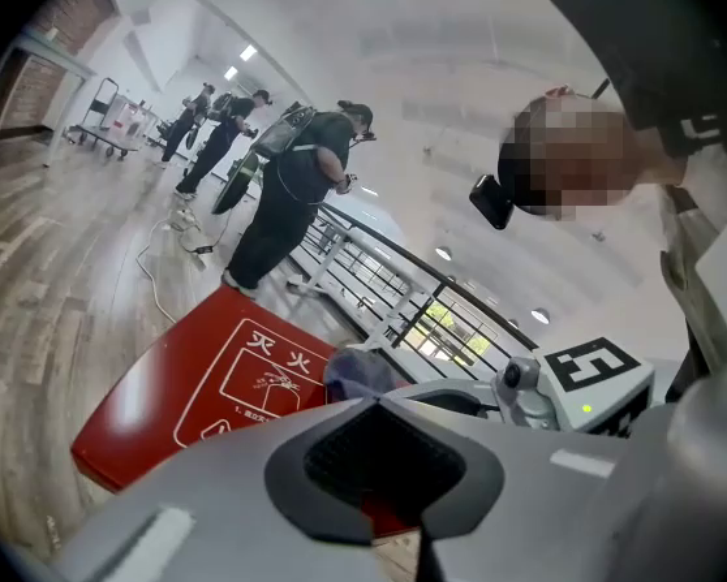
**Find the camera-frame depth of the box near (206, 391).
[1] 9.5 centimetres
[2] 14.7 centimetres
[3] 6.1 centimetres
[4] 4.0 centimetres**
1

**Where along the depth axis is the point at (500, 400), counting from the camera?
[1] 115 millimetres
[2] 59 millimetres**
1

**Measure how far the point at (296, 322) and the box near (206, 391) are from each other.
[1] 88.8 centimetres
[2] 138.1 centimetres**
2

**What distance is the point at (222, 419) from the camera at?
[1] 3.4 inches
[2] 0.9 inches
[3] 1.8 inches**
1

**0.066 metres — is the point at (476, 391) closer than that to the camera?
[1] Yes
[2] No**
2

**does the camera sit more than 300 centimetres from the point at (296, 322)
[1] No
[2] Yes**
1

